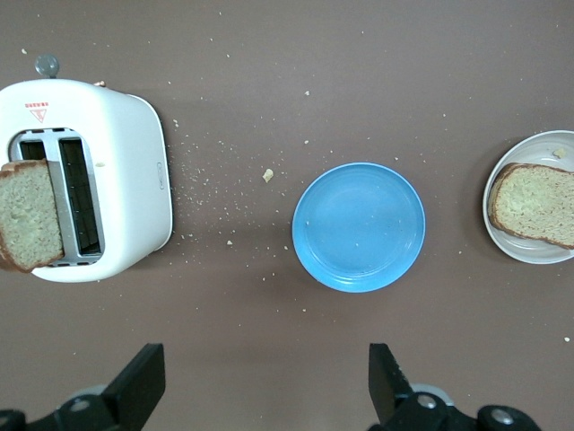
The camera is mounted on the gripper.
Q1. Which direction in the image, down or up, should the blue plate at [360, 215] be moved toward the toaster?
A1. Up.

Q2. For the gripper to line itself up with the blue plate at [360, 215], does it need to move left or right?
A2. Right.

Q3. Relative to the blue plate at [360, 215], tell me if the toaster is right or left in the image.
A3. Left.

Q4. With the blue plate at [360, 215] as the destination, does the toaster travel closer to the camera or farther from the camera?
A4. Farther.

